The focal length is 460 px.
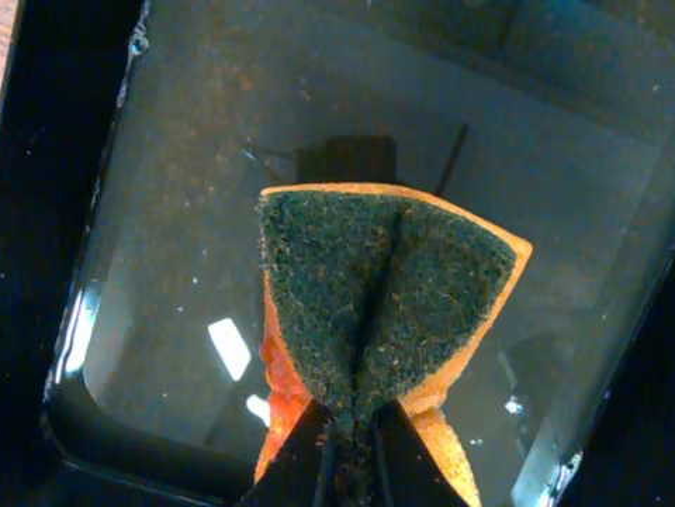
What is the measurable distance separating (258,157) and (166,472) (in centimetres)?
10.9

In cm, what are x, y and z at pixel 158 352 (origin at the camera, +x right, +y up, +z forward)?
(-5.8, -3.2, 14.8)

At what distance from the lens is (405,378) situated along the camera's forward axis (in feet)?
0.27

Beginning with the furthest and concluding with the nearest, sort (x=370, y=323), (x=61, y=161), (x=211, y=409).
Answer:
1. (x=211, y=409)
2. (x=61, y=161)
3. (x=370, y=323)

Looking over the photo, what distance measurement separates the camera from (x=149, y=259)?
0.14 metres

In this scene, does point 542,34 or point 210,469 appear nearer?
point 542,34

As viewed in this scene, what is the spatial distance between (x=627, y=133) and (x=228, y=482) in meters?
0.17

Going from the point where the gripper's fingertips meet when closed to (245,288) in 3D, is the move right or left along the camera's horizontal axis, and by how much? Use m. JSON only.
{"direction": "left", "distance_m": 0.031}

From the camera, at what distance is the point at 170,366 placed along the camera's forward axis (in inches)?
5.88

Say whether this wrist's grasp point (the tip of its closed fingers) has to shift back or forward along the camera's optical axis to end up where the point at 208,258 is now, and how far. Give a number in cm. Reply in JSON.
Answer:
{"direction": "forward", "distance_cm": 4.7}

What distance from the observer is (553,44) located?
13.0cm

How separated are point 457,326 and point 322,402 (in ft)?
0.09

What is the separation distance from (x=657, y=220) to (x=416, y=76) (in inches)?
3.43

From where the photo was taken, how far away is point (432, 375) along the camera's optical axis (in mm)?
85

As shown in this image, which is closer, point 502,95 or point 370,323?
point 370,323

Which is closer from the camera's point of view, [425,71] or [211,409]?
[425,71]

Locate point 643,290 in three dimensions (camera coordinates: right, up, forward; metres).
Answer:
(0.098, -0.012, 0.142)

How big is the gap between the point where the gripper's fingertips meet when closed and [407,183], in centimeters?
7.2

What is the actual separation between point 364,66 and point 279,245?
0.07m

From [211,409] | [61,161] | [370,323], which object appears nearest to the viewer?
[370,323]

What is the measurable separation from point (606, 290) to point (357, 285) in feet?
0.33

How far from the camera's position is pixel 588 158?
13.5cm

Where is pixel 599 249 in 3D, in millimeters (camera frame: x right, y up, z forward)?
(82, 1, 140)

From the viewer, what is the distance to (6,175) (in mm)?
104

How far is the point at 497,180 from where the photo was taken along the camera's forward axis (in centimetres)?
13.7

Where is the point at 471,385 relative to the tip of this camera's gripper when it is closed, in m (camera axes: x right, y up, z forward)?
(0.042, -0.010, 0.054)

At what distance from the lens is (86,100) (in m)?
0.12
